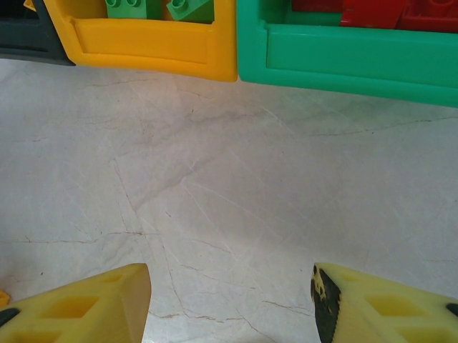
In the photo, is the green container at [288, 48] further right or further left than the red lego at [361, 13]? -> left
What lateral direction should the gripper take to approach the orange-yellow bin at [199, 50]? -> left
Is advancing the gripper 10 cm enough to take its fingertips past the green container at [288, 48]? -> Yes.
